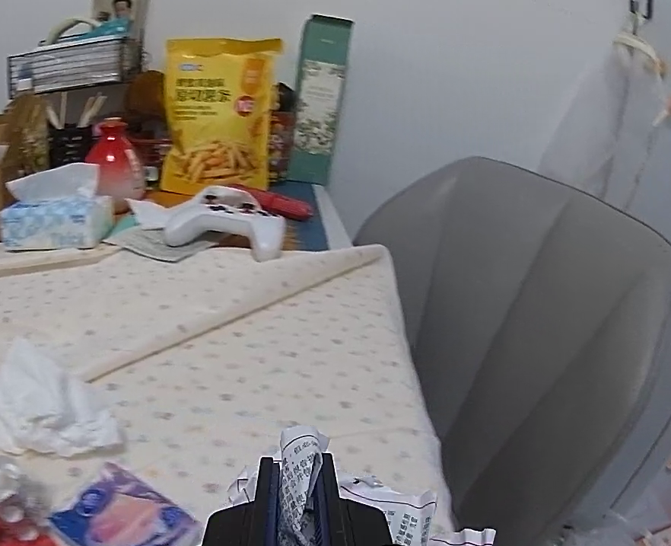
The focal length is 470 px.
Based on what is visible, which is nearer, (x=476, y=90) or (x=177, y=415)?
(x=177, y=415)

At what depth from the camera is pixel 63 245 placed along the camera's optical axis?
510 mm

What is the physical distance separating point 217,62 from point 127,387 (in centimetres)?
60.7

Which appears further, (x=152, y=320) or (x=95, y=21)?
(x=95, y=21)

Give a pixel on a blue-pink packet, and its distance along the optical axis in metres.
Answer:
[125,524], 0.192 metres

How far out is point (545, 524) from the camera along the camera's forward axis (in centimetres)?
42.3

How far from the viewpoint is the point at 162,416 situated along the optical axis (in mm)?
300

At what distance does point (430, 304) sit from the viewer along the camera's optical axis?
2.197ft

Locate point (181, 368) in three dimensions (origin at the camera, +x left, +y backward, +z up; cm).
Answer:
(12.3, -35.3, -7.4)

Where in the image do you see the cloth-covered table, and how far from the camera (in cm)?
(140, 322), 38.7 cm

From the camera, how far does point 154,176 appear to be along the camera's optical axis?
83.9 cm

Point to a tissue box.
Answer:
(56,219)

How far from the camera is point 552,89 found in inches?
39.20

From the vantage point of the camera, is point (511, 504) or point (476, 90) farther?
point (476, 90)

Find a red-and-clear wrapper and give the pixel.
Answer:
(11, 528)

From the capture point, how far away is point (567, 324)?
1.678ft

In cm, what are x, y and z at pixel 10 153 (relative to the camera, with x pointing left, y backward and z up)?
(44.9, -53.4, 19.1)

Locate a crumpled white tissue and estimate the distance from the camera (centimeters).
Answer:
(49, 410), 23.4 centimeters

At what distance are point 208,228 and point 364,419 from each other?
348 millimetres

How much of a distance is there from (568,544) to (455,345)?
61.1 cm

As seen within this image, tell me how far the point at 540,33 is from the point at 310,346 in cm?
98.0

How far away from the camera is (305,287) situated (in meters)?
0.501
